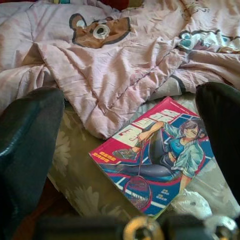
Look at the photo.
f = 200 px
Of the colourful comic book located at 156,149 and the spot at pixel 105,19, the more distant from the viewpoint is the spot at pixel 105,19.
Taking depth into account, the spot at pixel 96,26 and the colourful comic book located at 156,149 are 41.0 centimeters apart.
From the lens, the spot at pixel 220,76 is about 37.7 centimeters away.
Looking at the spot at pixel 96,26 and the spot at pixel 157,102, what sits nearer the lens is the spot at pixel 157,102.
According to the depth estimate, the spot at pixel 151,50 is 40.2 centimeters from the camera.
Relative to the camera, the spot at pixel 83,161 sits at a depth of 31.6 centimeters.
